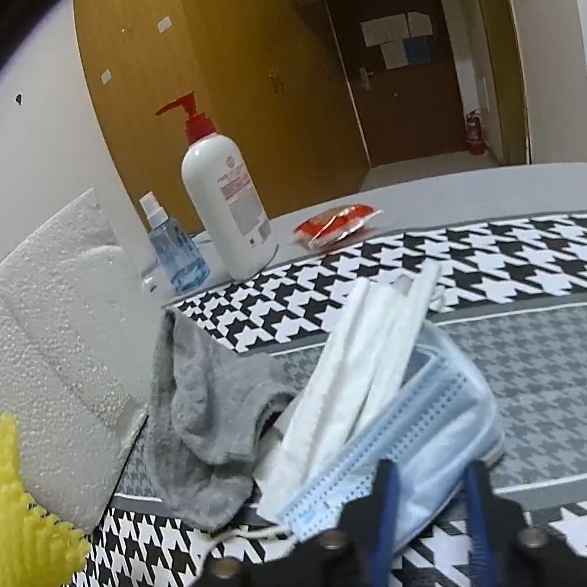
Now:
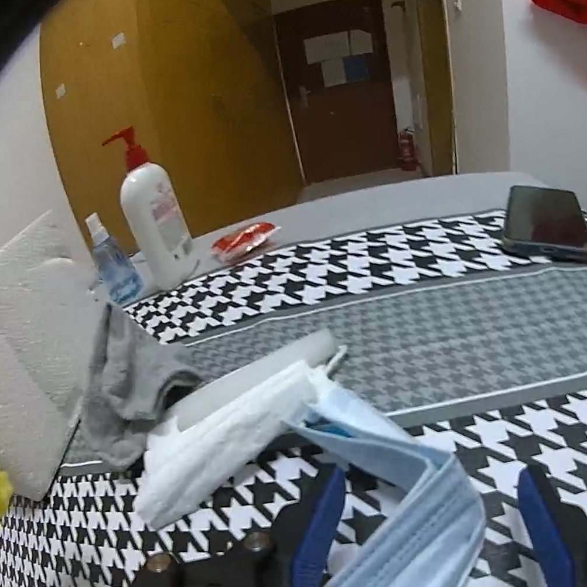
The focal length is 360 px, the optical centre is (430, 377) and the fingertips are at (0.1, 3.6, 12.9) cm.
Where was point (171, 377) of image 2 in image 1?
[270, 402]
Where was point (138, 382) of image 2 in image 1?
[222, 413]
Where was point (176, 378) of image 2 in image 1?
[274, 403]
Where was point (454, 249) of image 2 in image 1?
out of view
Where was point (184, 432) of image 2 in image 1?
[293, 482]
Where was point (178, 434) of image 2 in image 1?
[286, 479]
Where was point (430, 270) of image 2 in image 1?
[581, 279]
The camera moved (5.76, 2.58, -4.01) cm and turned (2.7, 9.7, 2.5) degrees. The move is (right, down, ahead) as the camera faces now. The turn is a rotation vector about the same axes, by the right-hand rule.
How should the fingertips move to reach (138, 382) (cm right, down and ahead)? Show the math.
In image 1: (222, 413)
Lens distortion: too large to triangulate
Depth: about 16.3 cm
Right of the camera: about -17.6 cm
Down from the camera: about 0.3 cm
From the fingertips = (right, down, depth) - fingertips = (-17.6, 0.3, 16.3) - (0.1, 3.6, 12.9) = (-17.7, -3.3, 3.4) cm
Would closing now pinch that exact spot? no
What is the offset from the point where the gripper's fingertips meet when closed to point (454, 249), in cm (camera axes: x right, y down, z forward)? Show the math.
In image 1: out of view, so can't triangulate
Depth: about 28.8 cm
Right of the camera: about 2.0 cm
Down from the camera: about -10.8 cm
From the fingertips = (right, down, depth) - fingertips = (2.0, -10.8, 28.8) - (0.1, 3.6, 12.9) = (1.9, -14.4, 15.9) cm
Would closing now pinch that exact spot? no
